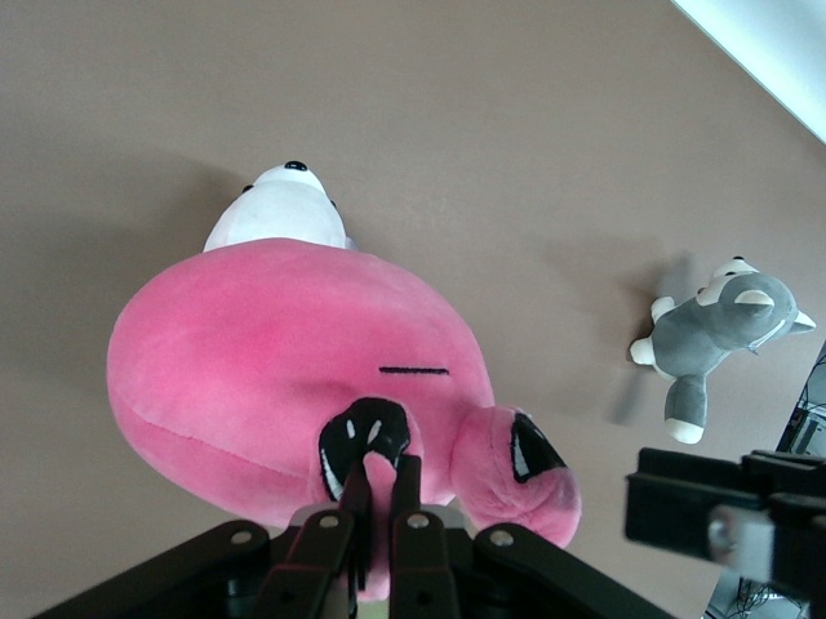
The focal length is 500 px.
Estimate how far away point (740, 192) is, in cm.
78.6
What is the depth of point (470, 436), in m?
0.185
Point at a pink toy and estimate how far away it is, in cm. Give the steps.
Position in the image: (276, 361)
Opposite edges: (108, 370), (492, 396)
Span in pixels = sqrt((492 - 108)^2 + (396 - 370)^2) = 385 px
Actual span ≈ 15.1 cm
Depth = focal length * actual span / span in pixels = 500 * 15.1 / 385 = 19.6 cm
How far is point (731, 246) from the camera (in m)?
0.808
